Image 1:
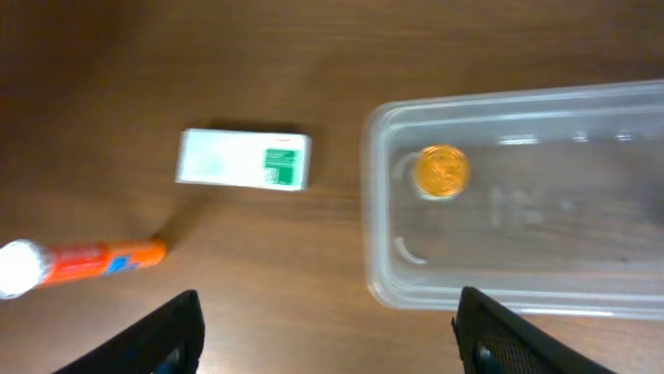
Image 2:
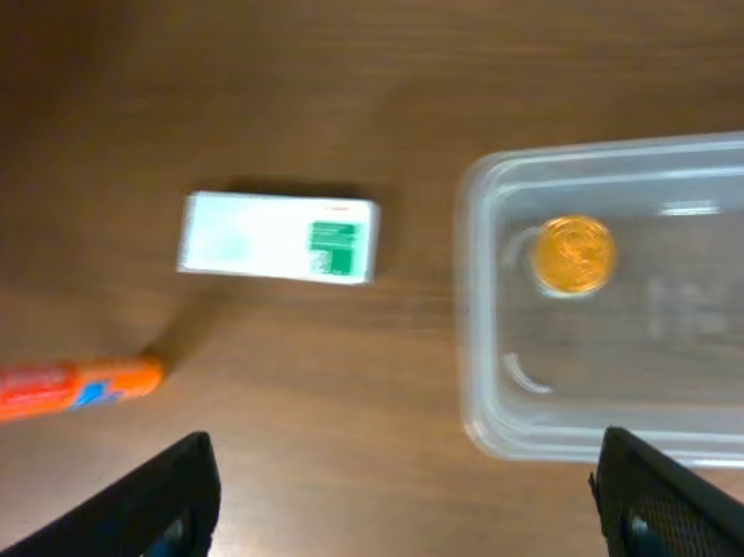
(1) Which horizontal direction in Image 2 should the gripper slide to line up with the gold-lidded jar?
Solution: Right
